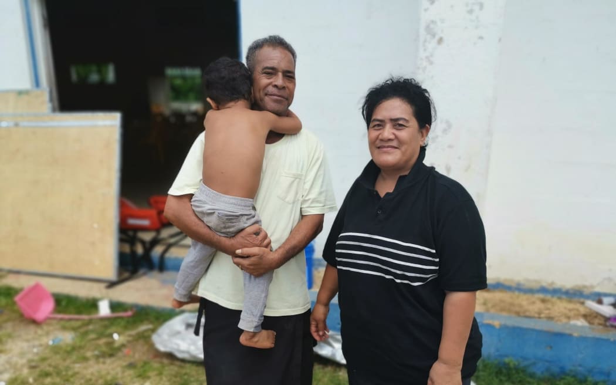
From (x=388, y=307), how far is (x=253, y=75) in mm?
1072

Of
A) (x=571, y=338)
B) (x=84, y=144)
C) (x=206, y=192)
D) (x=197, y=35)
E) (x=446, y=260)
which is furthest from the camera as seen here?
(x=197, y=35)

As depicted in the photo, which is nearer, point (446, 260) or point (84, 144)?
point (446, 260)

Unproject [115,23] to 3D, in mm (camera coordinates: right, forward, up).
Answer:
(-3979, 8594, 3505)

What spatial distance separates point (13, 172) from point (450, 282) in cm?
481

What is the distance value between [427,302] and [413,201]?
0.34 meters

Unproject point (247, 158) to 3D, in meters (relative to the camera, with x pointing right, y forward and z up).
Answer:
(-0.23, 1.58, 0.13)

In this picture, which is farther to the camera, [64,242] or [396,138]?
[64,242]

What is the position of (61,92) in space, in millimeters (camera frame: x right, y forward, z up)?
(-8585, 14477, 3489)

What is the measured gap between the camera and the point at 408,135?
1423 millimetres

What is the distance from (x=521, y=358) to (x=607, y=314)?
756mm

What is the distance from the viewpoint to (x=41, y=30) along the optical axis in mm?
4559

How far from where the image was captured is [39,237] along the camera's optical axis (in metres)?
4.38

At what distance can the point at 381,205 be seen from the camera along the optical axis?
1.45m

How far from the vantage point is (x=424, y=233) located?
1338 mm

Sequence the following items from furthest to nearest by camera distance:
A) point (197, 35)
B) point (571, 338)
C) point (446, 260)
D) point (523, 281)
point (197, 35) → point (523, 281) → point (571, 338) → point (446, 260)

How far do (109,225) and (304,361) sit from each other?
3.00 m

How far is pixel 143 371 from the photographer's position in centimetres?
291

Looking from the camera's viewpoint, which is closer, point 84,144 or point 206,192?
point 206,192

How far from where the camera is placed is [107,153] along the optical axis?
13.5ft

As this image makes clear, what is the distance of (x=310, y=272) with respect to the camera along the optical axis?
3.54 m

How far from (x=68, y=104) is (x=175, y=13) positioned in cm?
886

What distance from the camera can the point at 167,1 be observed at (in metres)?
7.32
